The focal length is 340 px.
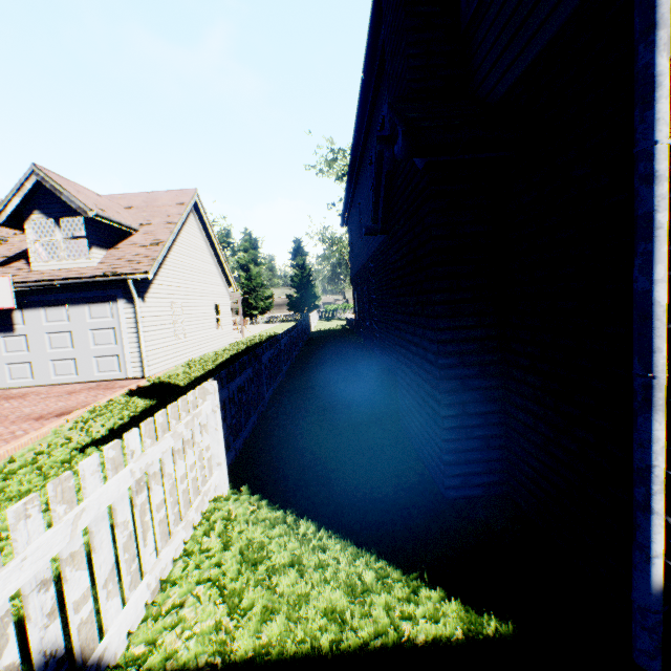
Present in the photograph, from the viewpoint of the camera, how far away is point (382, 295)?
9703mm

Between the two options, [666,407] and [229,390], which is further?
[229,390]

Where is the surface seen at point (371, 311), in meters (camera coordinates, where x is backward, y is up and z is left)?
(-12.41, 0.87, -1.34)

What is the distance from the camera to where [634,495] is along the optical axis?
5.43ft

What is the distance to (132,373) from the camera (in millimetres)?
11461

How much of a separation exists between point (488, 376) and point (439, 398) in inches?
19.3

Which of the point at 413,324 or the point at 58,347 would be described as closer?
the point at 413,324

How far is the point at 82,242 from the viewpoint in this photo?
17688mm

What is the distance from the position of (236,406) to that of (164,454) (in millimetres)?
2081

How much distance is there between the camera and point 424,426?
378 cm

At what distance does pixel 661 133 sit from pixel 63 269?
568 inches

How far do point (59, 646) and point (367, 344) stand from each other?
13.5 metres

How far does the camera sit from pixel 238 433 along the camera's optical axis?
15.7 ft

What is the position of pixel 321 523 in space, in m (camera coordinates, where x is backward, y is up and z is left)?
(-3.12, -1.75, 0.13)

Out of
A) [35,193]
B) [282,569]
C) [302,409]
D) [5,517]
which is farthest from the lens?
[35,193]

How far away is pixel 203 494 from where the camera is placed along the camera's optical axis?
3.31 meters

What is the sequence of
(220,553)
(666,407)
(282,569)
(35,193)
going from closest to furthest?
(666,407), (282,569), (220,553), (35,193)

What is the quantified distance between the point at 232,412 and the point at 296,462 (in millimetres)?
1115

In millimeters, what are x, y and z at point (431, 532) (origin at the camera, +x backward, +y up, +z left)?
(-2938, -1721, -840)

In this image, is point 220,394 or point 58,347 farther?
point 58,347

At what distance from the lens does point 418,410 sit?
396 centimetres

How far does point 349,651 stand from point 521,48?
421cm

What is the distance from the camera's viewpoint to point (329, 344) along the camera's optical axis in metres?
15.7
